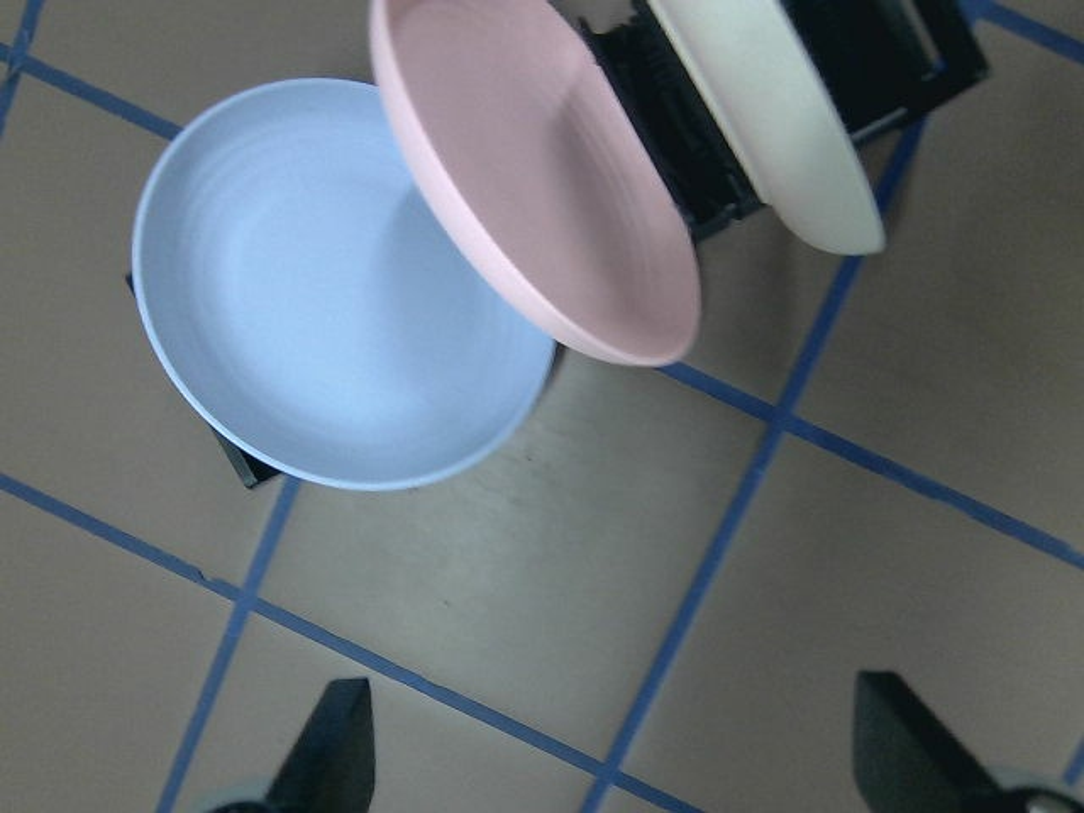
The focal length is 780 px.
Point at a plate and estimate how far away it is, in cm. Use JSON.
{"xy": [317, 317], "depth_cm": 41.9}
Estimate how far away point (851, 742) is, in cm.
43.0
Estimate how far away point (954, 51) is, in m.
0.37
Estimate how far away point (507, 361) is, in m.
0.40
